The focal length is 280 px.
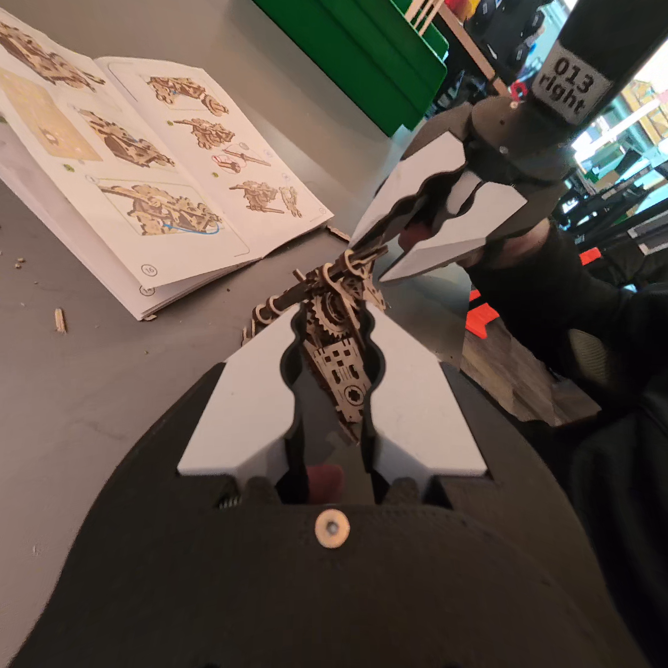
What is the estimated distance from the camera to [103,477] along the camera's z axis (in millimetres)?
108

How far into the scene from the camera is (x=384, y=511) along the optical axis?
52mm

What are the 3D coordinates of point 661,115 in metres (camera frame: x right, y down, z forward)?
(4.802, -3.204, 4.113)

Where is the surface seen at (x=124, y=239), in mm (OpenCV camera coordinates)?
(-94, -43, 126)

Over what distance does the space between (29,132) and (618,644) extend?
0.227 meters

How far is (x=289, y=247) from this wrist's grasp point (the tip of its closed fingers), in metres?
0.090

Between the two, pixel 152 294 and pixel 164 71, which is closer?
pixel 152 294

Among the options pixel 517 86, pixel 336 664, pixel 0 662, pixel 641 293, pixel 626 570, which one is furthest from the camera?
pixel 517 86

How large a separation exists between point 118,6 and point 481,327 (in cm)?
198.0

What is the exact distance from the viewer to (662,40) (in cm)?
12.5

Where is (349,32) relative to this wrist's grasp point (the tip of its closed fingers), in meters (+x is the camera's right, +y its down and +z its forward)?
(0.020, -0.359, 0.197)

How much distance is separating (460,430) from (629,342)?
334 millimetres

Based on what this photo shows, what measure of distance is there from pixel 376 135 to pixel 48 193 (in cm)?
40.4

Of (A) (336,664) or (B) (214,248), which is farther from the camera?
(B) (214,248)

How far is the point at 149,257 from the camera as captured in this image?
131 mm

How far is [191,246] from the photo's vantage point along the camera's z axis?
154 mm

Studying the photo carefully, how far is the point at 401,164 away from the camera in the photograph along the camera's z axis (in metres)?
0.169

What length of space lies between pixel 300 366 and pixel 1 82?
0.172 metres

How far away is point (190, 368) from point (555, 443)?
0.305m

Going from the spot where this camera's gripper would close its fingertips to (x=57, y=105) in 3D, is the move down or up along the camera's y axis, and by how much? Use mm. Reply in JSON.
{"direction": "up", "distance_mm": 95}

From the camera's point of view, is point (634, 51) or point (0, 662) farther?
point (634, 51)

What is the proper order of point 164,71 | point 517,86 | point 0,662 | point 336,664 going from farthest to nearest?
point 517,86 → point 164,71 → point 0,662 → point 336,664

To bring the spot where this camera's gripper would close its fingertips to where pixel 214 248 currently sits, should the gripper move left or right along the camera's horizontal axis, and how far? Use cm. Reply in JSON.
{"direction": "left", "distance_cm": 7.1}

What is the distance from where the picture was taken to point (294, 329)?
113mm

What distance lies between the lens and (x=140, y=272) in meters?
0.123

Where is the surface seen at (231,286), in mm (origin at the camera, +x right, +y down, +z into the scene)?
(-64, -30, 175)

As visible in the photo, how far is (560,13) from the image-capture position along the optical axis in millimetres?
2849
